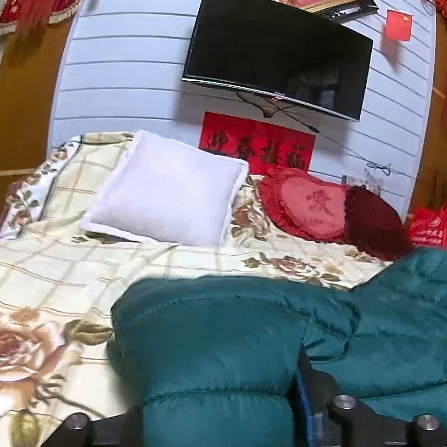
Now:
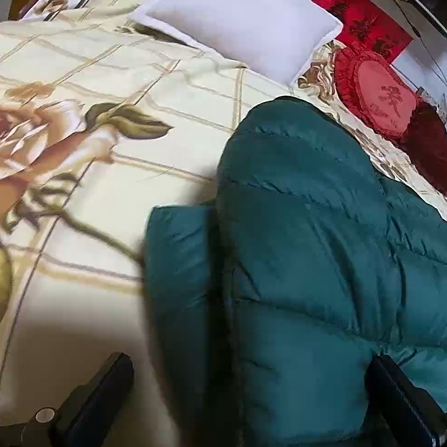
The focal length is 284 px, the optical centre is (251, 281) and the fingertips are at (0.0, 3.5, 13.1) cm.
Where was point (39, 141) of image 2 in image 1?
[39, 353]
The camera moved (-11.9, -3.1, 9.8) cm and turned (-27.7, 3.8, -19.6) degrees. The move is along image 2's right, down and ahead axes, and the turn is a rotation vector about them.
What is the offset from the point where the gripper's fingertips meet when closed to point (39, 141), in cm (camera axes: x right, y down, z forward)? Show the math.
In image 1: (39, 353)
Lens distortion: too large to triangulate
Estimated depth ≈ 14.4 cm
Right of the camera ≈ -15.3 cm
Down from the camera ≈ -10.2 cm
From the fingertips = (right, down, depth) - fingertips = (-15.3, -10.2, 14.4) - (0.0, 3.5, 13.1) = (-15.3, -13.7, 1.3) cm
Between the fingers? no
